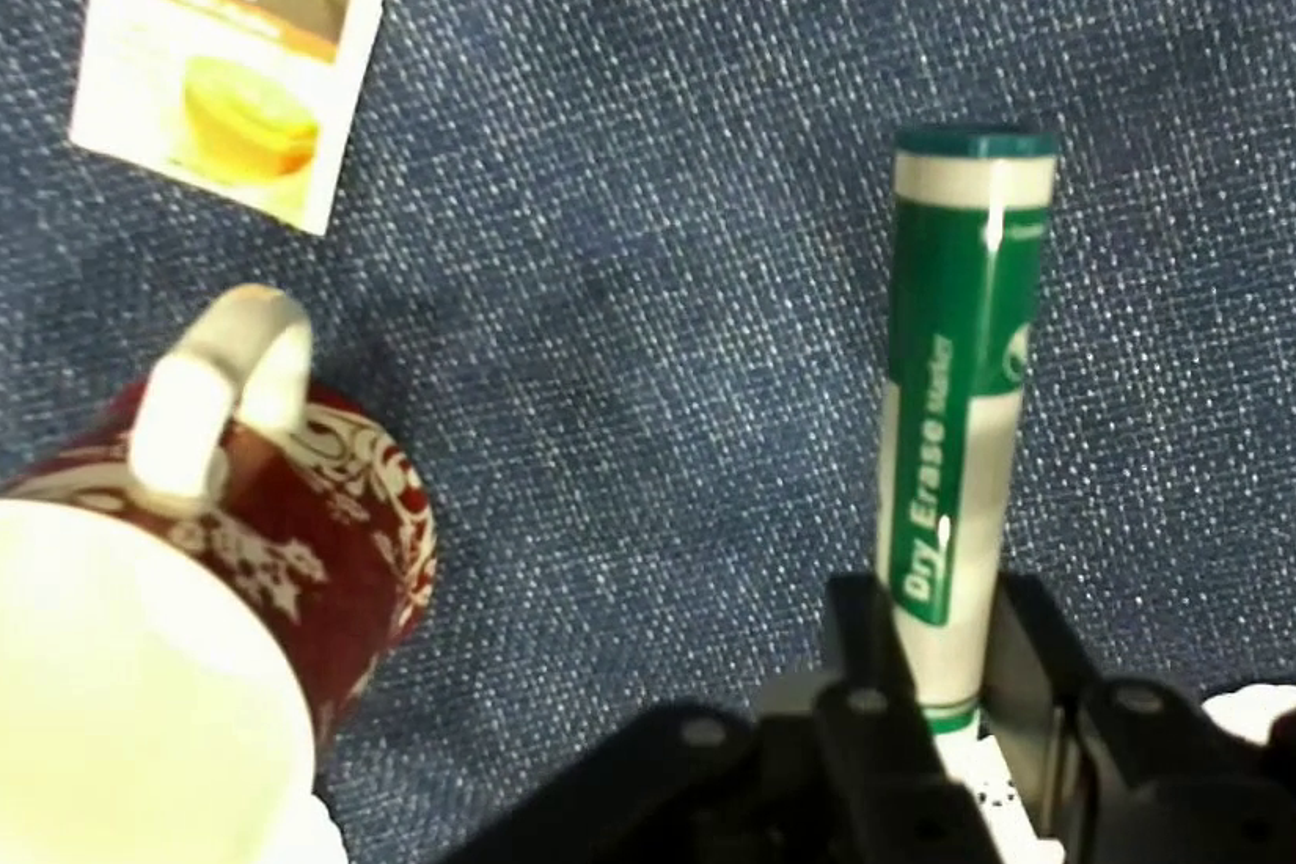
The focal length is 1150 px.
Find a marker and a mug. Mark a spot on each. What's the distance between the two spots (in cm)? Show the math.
Marker: pixel (974, 173), depth: about 14.1 cm
Mug: pixel (102, 637), depth: about 24.0 cm
Offset in the image plane: about 17.3 cm
Depth offset = 24.0 - 14.1 = 9.9 cm
Total distance = sqrt(offset in the image plane^2 + depth offset^2) = sqrt(17.3^2 + 9.9^2) = 19.9 cm
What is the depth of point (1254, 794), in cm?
10.3
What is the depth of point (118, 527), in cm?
19.5
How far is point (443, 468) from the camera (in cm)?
28.5
